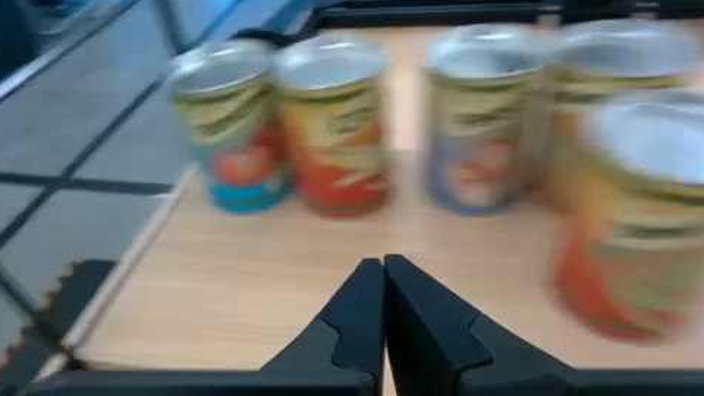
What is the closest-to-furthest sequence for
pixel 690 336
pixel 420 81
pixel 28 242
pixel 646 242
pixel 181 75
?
1. pixel 646 242
2. pixel 690 336
3. pixel 181 75
4. pixel 420 81
5. pixel 28 242

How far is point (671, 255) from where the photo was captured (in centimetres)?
19.3

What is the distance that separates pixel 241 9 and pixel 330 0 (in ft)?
8.648

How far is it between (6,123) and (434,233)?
8.969ft

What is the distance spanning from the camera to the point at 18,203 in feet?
5.962

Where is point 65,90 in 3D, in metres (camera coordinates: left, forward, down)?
(1.583, 2.543, -0.595)

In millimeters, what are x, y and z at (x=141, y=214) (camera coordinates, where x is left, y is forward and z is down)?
(762, 1688, 61)

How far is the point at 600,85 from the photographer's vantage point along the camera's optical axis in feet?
0.771

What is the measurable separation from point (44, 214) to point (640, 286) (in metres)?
2.005

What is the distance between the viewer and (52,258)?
1.562 metres

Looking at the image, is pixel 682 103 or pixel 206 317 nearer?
pixel 682 103

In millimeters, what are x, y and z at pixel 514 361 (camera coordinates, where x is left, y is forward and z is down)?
(-20, 61, 21)

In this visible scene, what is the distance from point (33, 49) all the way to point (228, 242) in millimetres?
3408

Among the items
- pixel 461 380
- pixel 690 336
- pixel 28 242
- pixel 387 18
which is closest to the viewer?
pixel 461 380

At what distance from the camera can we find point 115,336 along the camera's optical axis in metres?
0.264

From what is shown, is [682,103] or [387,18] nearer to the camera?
[682,103]

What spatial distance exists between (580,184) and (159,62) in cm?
286.0

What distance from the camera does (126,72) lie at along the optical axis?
103.33 inches

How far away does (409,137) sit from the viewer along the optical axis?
1.501ft

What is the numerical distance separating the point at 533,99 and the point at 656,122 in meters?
0.070

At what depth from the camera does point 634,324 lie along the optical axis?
22.5 centimetres

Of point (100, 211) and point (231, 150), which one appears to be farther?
point (100, 211)

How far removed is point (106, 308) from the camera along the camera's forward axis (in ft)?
0.916
